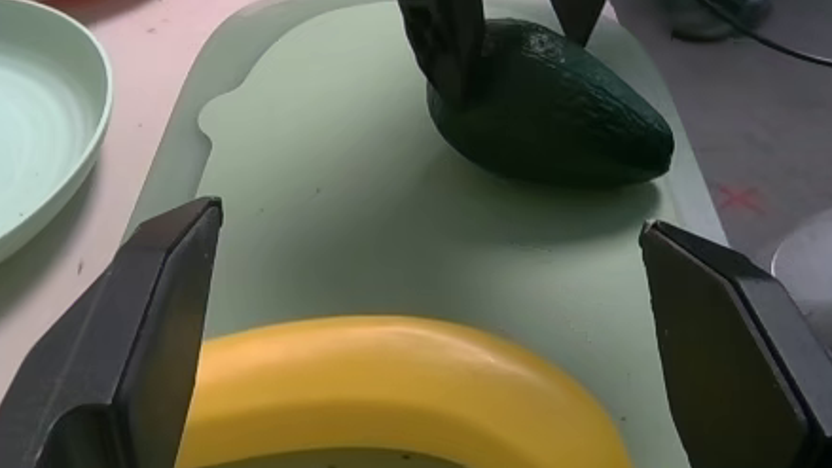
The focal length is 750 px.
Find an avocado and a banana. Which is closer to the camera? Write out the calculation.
Avocado: pixel (552, 116), depth ≈ 26.6 cm
Banana: pixel (404, 383), depth ≈ 20.3 cm
Comparison: 20.3 < 26.6
Closer: banana
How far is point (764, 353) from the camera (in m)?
0.088
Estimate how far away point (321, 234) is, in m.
0.283
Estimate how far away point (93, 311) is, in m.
0.089
